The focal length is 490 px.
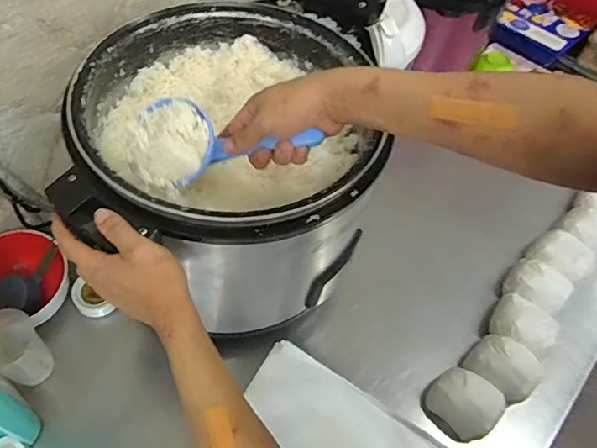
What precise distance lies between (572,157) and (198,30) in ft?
1.548

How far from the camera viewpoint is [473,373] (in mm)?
690

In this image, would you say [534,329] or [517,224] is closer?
[534,329]

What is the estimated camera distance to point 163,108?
505mm

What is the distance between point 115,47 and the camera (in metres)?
0.579

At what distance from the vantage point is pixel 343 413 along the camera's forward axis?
2.171 ft

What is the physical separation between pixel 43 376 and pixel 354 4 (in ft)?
2.086

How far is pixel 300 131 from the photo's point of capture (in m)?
0.487

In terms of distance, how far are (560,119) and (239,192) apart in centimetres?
34.6

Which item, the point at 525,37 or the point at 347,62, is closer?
the point at 347,62

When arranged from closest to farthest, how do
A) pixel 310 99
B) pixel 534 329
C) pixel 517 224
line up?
pixel 310 99, pixel 534 329, pixel 517 224

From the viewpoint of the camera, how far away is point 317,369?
68.3cm

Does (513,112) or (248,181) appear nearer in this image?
(513,112)

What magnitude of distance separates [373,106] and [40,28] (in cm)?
39.9

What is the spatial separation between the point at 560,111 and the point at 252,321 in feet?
1.486

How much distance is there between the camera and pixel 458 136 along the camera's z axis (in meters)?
0.439

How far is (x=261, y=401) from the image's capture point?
2.168 feet

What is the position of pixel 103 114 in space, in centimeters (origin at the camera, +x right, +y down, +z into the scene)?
(-24.2, -13.6, 58.0)

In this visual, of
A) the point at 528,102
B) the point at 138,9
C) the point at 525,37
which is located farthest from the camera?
the point at 525,37

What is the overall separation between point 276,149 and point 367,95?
104 mm

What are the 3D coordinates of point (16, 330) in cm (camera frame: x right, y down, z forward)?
(-36.0, 13.6, 58.0)

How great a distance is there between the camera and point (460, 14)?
88.0cm

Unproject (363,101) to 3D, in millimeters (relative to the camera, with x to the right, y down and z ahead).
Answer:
(58, -113, 459)
